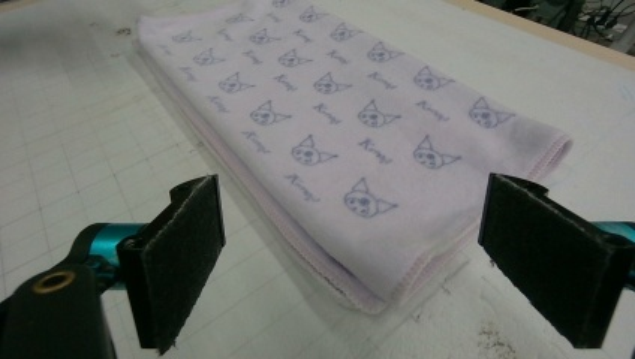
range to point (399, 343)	15 cm
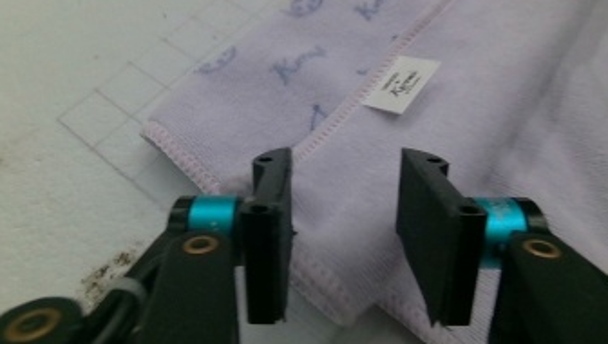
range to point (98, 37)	19 cm
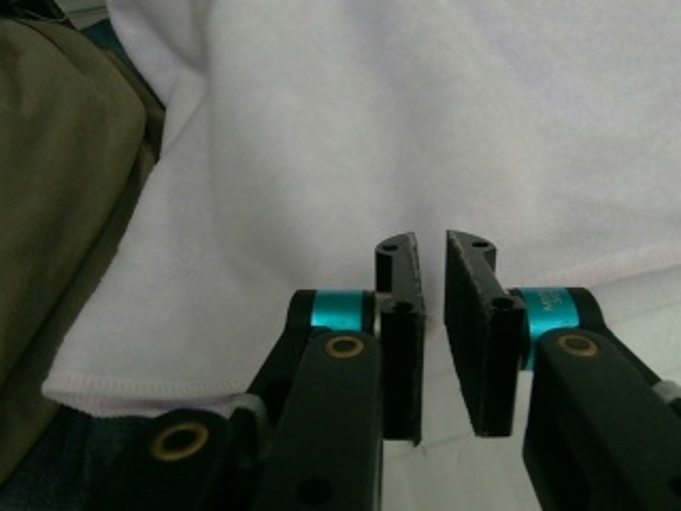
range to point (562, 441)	6 cm
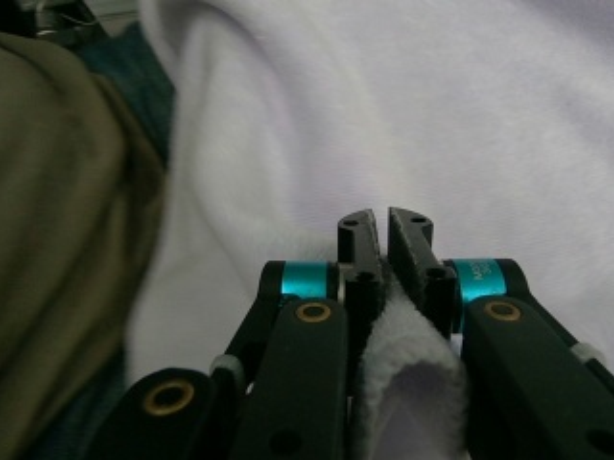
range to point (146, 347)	20 cm
